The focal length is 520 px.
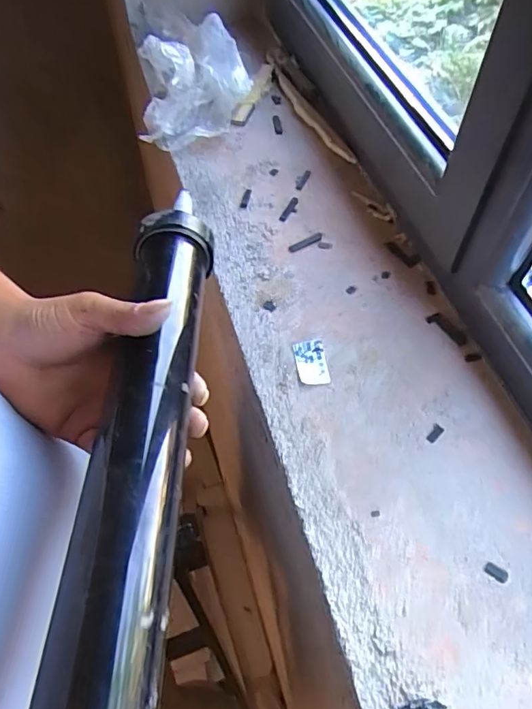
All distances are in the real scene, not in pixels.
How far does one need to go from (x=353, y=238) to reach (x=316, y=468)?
299 mm

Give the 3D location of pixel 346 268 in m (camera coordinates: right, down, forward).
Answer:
(0.093, -0.100, 0.599)

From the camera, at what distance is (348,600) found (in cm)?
40.3

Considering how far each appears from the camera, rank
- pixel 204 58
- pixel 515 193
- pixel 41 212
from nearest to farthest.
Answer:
pixel 515 193 < pixel 204 58 < pixel 41 212

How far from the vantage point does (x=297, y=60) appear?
0.83 metres

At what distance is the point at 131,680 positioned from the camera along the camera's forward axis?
20.8cm

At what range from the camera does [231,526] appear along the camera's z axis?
2335mm

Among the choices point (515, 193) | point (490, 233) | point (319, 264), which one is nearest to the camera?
point (515, 193)

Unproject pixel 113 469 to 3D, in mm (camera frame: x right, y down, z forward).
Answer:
(-77, 58, 261)

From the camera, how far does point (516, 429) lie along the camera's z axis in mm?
470

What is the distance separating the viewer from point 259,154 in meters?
0.71

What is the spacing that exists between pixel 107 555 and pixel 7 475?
0.08 meters

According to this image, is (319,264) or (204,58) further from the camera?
(204,58)

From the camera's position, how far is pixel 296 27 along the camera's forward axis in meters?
0.77

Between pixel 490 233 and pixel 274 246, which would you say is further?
pixel 274 246

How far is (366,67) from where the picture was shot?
24.77 inches

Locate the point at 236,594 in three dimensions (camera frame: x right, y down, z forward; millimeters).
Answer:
(-129, 1035, 2214)

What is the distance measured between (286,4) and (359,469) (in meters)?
0.74

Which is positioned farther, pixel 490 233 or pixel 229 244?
pixel 229 244

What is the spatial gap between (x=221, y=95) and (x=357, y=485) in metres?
0.57

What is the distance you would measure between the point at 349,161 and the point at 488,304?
0.32m

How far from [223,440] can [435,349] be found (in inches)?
70.59

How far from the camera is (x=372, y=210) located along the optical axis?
652mm
